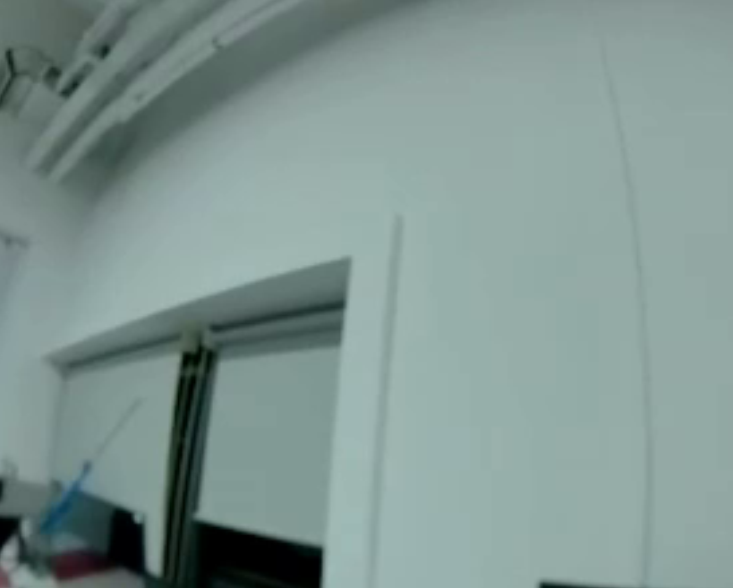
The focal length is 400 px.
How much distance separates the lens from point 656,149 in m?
0.692

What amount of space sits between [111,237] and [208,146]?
75.1 cm

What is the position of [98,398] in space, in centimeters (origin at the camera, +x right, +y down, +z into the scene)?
(-129.9, 42.3, 177.8)

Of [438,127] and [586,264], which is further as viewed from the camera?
[438,127]

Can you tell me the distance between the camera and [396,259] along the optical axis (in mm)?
877

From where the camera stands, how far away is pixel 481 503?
1.910ft

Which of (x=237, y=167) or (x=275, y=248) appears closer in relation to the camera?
(x=275, y=248)

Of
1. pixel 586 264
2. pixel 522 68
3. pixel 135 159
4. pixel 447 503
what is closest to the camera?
pixel 447 503

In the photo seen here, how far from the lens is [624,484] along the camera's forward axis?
0.481 meters

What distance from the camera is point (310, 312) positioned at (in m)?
1.179

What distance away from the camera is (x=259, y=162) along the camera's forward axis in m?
1.397

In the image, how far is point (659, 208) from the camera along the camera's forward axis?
64.2 cm

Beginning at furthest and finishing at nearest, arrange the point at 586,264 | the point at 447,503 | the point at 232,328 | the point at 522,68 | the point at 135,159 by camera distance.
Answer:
1. the point at 135,159
2. the point at 232,328
3. the point at 522,68
4. the point at 586,264
5. the point at 447,503

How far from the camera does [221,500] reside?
1131mm

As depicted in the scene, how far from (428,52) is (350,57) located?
0.326m

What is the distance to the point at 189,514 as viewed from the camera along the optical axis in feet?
3.857

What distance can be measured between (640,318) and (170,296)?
1.326m

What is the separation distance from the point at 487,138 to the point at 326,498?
94.1 centimetres

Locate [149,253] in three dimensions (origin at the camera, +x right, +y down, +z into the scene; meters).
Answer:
(-0.868, -0.191, 1.626)

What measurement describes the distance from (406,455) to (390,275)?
0.366 m

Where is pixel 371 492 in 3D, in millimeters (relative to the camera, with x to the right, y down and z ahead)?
(2, 351, 668)

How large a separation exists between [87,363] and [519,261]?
2.187 metres

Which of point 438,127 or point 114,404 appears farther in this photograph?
point 114,404
